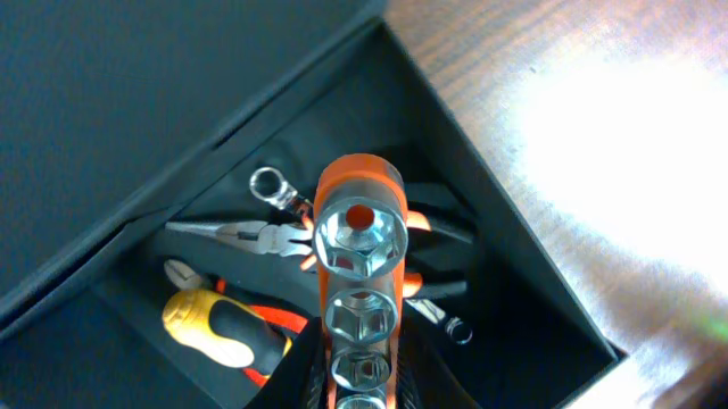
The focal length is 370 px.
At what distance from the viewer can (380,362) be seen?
3.02 inches

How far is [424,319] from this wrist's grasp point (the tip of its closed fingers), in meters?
0.147

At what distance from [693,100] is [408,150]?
194 mm

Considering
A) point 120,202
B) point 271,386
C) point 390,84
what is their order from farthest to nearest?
point 390,84 → point 120,202 → point 271,386

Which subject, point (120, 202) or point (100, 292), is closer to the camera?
point (120, 202)

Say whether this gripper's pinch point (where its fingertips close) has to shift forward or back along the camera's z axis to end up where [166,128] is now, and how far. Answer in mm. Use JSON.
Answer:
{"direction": "forward", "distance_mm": 33}

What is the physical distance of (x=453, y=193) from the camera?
0.729 ft

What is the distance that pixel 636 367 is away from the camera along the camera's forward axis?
271 millimetres

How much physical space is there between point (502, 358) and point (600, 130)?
0.155 metres

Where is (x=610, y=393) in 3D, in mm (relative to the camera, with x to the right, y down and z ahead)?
(182, 140, 271)

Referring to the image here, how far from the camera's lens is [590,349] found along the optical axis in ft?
0.577

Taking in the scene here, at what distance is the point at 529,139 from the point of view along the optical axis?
22.7 cm

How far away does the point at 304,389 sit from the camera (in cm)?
6.1

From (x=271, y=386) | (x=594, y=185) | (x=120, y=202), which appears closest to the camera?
(x=271, y=386)

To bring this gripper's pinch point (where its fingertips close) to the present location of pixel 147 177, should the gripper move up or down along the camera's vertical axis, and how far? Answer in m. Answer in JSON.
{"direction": "up", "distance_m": 0.043}

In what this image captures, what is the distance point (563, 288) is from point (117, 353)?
0.718 ft

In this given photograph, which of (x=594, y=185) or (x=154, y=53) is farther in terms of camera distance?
(x=594, y=185)

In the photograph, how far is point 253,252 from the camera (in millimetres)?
200

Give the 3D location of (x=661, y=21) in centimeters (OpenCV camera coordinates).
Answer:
(18.4, -11.5, 22.7)

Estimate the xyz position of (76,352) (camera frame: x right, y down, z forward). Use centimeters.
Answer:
(-13.3, 6.8, 16.8)

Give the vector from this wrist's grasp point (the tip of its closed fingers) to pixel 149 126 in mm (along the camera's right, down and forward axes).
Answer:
(-75, -61, 34)

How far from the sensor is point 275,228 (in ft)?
0.643

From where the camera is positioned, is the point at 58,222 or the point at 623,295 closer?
the point at 58,222

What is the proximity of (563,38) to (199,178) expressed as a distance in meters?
0.219

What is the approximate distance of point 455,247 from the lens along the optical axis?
0.230 m

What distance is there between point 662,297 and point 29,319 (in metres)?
0.368

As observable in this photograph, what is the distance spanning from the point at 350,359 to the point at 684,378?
334mm
